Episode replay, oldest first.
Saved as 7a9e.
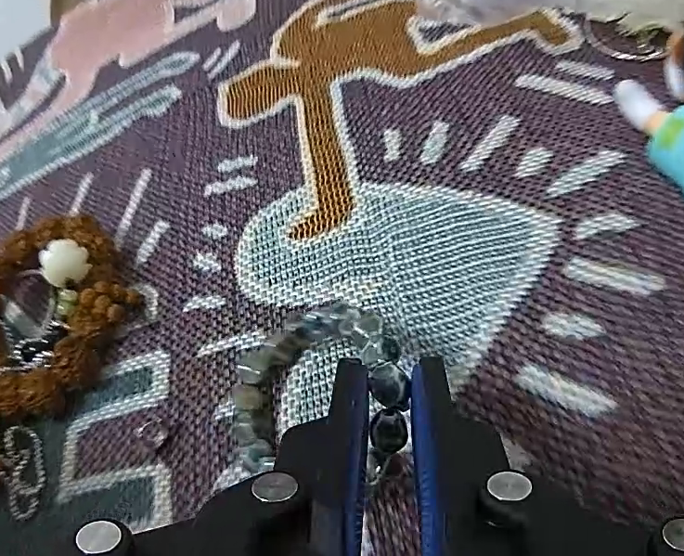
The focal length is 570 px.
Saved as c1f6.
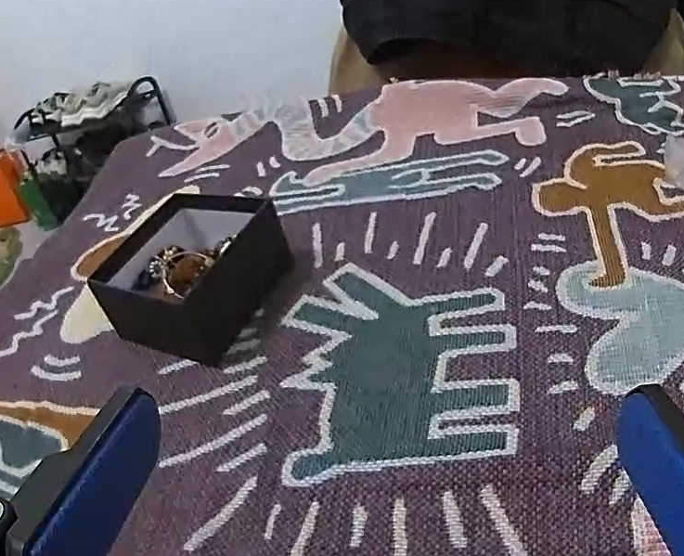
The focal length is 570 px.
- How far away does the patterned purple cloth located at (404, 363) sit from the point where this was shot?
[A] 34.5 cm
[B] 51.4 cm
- A
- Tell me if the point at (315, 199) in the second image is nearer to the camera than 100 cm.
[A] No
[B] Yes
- B
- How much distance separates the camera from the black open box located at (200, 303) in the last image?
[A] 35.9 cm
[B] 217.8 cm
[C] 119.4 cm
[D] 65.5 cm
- A
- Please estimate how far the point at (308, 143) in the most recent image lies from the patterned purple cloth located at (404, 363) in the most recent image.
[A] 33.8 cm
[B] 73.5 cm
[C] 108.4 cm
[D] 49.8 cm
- A
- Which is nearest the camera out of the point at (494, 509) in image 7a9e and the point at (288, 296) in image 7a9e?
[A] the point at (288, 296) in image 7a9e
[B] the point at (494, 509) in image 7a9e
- B
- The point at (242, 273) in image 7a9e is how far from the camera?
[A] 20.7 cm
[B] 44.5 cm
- A
